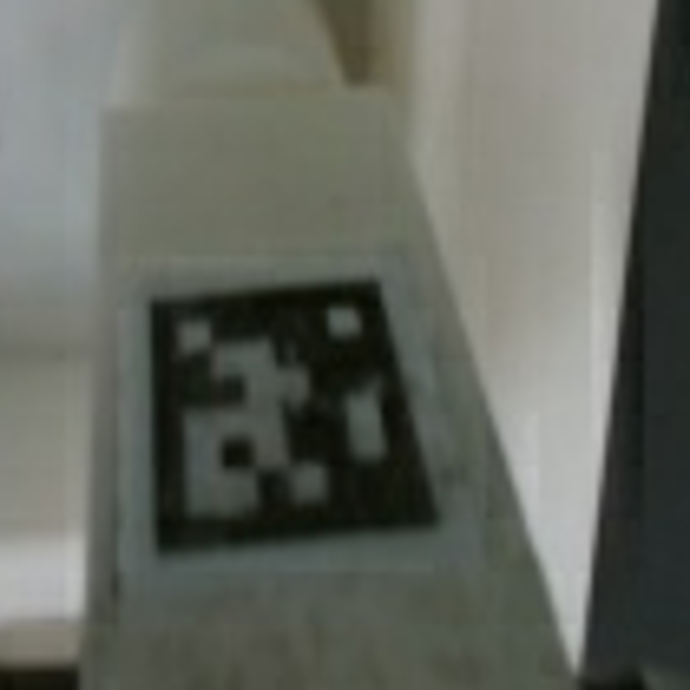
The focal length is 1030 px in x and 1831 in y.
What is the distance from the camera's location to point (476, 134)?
0.393ft

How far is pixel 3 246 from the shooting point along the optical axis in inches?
5.49

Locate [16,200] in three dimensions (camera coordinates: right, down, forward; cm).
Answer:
(-4.5, -1.1, 13.8)

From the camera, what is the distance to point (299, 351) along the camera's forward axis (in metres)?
0.079

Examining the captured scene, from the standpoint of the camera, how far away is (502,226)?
124 millimetres

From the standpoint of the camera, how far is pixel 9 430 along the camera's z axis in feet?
0.444

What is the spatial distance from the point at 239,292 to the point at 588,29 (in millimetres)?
54

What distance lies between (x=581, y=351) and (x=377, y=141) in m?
0.044

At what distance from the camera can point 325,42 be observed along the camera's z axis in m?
0.128

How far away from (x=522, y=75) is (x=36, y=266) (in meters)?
0.068

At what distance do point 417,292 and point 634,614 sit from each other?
0.109 metres

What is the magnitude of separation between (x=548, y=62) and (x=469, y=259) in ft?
0.051

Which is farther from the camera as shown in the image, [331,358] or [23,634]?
[23,634]

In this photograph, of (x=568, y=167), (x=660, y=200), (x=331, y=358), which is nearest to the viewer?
(x=331, y=358)

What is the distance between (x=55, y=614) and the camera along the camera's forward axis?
12.8 centimetres

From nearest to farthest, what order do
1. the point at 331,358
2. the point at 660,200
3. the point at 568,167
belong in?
the point at 331,358 → the point at 568,167 → the point at 660,200

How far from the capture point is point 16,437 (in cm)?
13.5

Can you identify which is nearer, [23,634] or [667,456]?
[23,634]

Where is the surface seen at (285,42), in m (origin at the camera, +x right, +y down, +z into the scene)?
(-0.007, -0.020, 0.119)

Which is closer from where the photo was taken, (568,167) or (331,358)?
(331,358)

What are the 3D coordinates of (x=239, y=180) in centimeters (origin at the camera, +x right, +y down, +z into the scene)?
(-0.9, -0.8, 9.1)

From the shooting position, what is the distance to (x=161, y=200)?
0.089 metres

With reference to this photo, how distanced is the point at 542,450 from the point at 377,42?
35 millimetres
